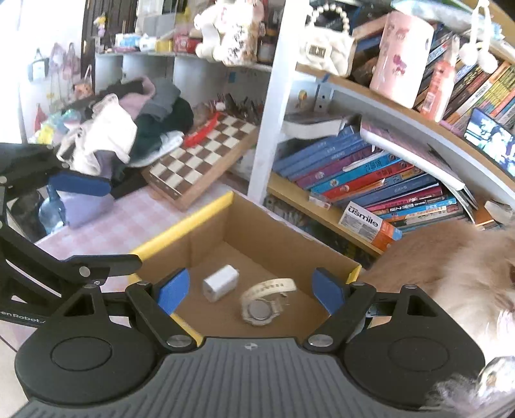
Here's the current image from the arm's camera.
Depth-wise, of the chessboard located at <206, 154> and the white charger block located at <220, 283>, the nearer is the white charger block.
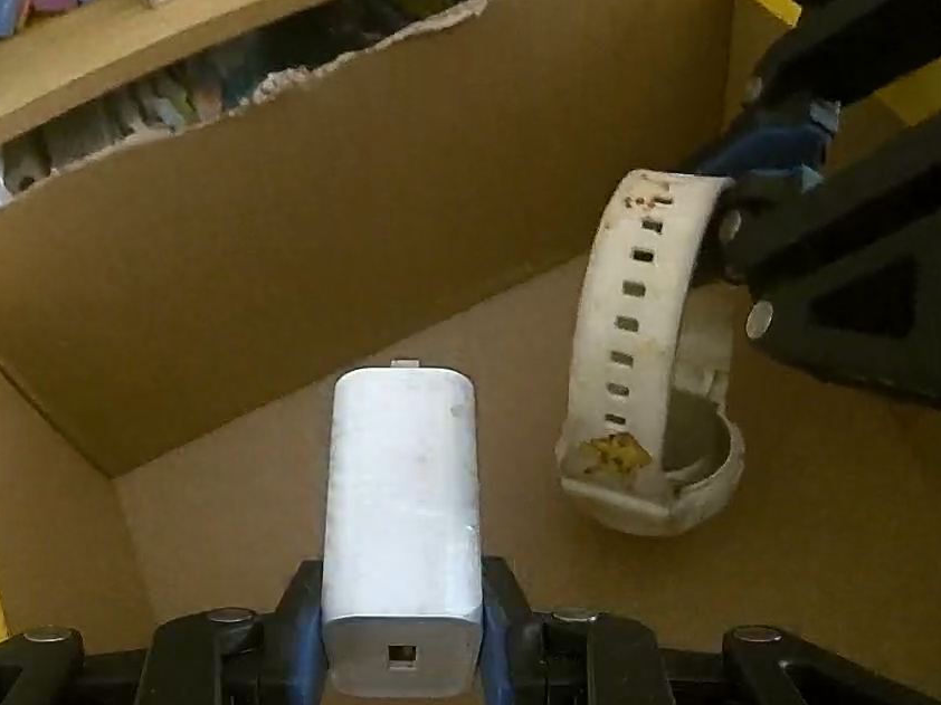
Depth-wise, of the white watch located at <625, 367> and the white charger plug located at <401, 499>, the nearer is the white charger plug.
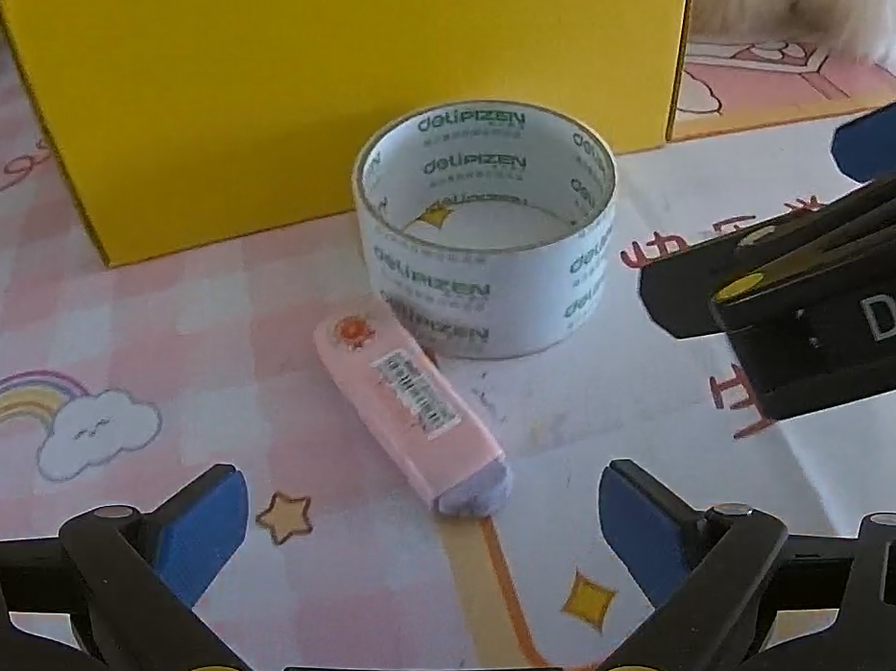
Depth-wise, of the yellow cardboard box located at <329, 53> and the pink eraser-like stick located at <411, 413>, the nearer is the pink eraser-like stick.
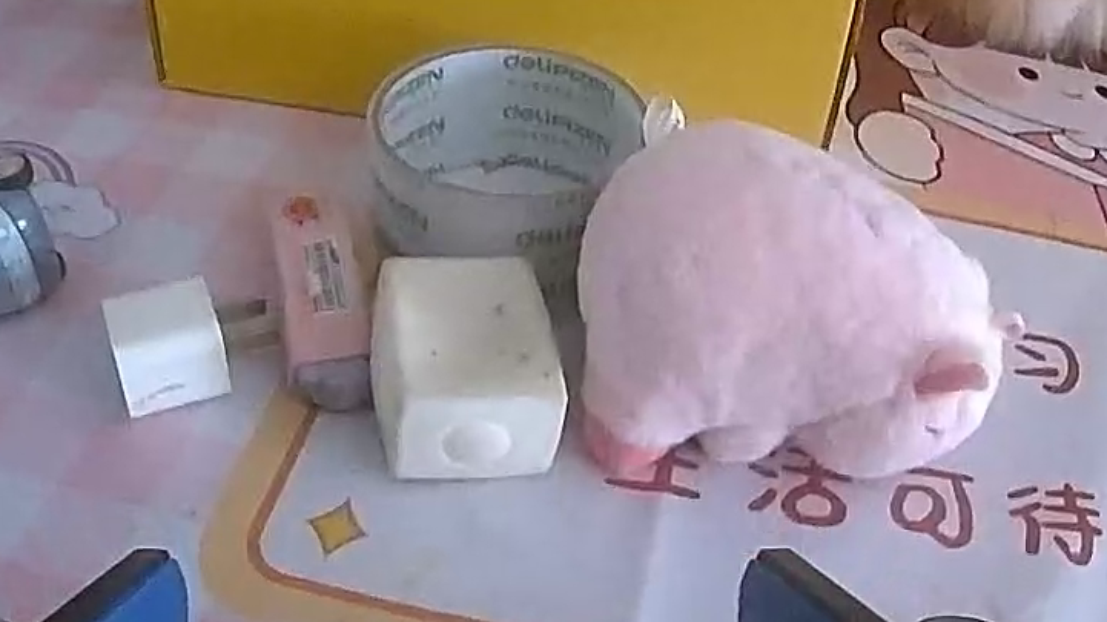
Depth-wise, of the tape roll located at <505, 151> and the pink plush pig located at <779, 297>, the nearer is the pink plush pig.
